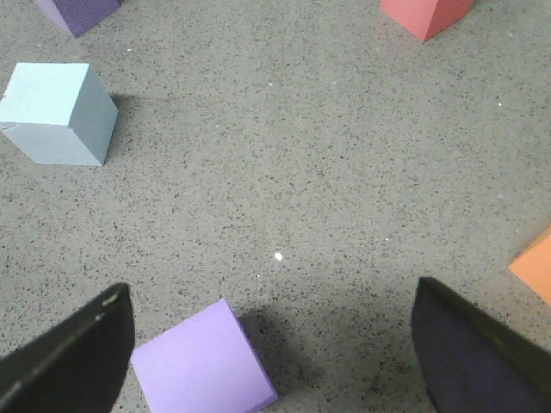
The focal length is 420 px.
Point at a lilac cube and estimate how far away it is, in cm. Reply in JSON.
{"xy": [75, 16], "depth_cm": 42.3}
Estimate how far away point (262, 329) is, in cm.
29.8
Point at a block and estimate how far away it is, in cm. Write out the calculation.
Pixel: (58, 111)
Edge pixels: (58, 163), (59, 63)
Span in pixels = √((59 - 58)² + (163 - 63)²) = 100 px
Real span ≈ 8.2 cm
Depth = focal length · real span / span in pixels = 420 · 8.2 / 100 = 34.4 cm
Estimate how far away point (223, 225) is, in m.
0.335
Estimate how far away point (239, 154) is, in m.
0.364
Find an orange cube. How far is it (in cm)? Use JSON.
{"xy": [530, 266], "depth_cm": 28.7}
